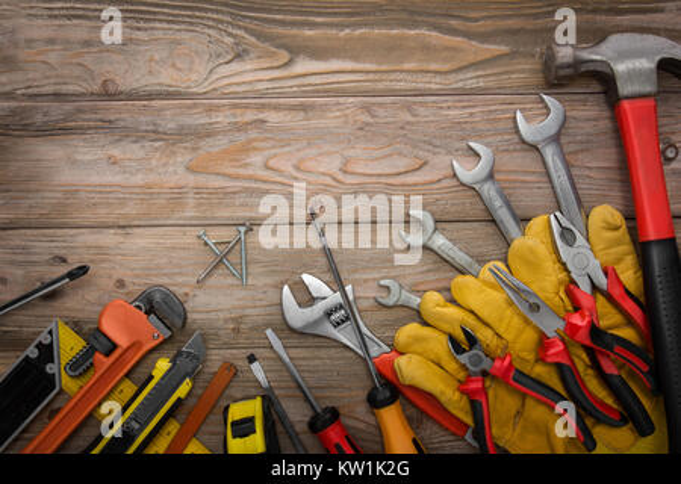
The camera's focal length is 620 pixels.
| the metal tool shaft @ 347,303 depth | 50.6cm. |
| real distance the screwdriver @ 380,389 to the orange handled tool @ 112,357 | 21.4cm. |
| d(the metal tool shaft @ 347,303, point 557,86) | 25.0cm. |
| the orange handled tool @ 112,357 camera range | 49.3cm. |
